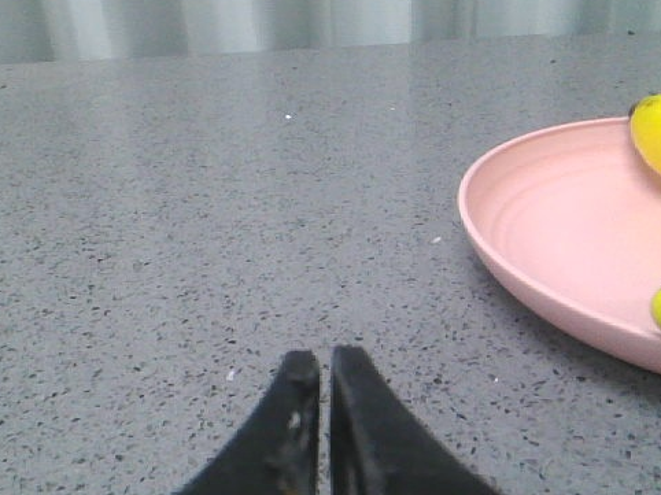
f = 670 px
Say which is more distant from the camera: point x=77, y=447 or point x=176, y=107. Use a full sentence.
In terms of distance to the camera, between point x=77, y=447 and point x=176, y=107 the larger belongs to point x=176, y=107.

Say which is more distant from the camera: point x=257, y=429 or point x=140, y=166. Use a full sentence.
In terms of distance to the camera, between point x=257, y=429 and point x=140, y=166 the larger belongs to point x=140, y=166.

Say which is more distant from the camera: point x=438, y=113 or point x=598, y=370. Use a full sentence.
In terms of distance to the camera, between point x=438, y=113 and point x=598, y=370 the larger belongs to point x=438, y=113.

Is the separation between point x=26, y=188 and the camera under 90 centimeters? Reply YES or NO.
YES

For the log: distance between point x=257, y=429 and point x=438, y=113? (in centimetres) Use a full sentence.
The real-world distance between point x=257, y=429 and point x=438, y=113 is approximately 41.4 centimeters.

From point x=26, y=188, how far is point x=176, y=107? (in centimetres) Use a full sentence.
Measured point to point, point x=26, y=188 and point x=176, y=107 are 15.5 centimeters apart.

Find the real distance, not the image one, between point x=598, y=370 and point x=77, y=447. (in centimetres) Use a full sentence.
The distance separating point x=598, y=370 and point x=77, y=447 is roughly 16.7 centimeters.

